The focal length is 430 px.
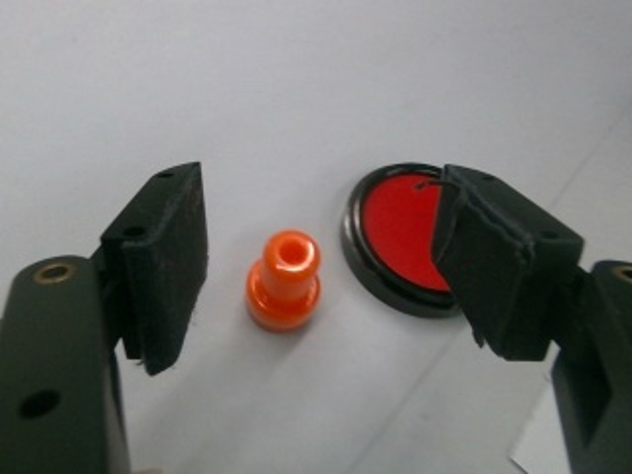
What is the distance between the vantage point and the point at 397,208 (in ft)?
0.570

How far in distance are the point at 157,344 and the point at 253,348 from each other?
65 mm

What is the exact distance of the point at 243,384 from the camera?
0.449 ft

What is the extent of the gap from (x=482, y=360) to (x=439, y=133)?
118 millimetres

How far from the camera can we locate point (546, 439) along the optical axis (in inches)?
5.81

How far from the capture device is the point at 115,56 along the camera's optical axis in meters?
0.208

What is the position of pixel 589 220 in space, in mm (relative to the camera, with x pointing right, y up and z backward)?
(130, 8, -210)

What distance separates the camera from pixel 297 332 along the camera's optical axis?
0.150 metres

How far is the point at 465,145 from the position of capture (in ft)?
0.730

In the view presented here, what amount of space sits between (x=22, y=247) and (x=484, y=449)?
0.172m

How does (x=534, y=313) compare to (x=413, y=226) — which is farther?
(x=413, y=226)

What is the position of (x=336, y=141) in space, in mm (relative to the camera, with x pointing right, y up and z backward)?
(10, 46, -205)

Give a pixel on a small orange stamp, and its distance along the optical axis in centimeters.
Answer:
(283, 279), 13.1 centimeters

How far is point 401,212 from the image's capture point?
0.173 m

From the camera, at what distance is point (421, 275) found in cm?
15.9

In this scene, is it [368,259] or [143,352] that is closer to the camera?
[143,352]

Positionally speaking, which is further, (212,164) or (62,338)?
(212,164)

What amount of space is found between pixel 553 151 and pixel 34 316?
9.74 inches
